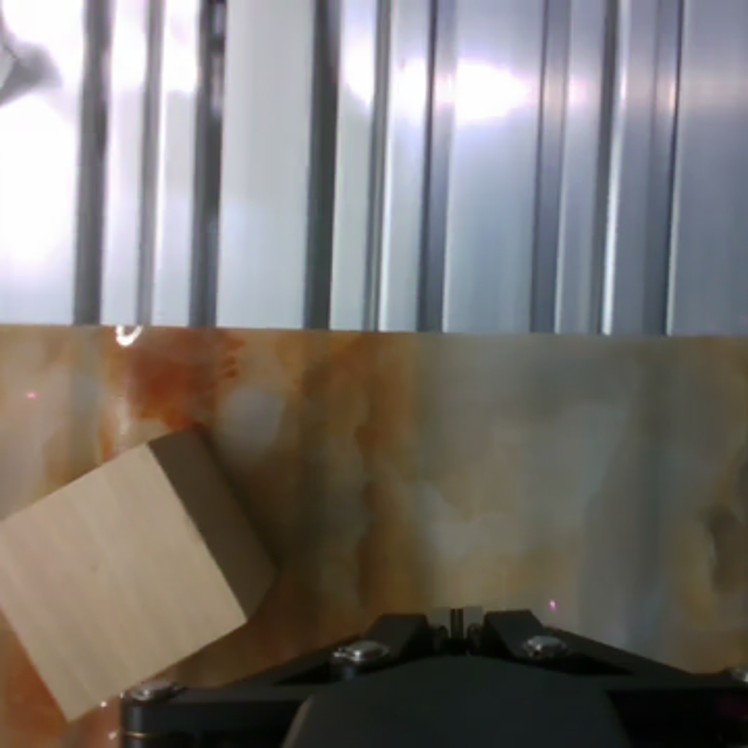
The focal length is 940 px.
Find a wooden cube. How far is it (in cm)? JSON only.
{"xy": [125, 570], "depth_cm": 27.0}
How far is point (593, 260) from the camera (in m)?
0.332
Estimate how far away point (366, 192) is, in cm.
33.2
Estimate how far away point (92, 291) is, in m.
0.331
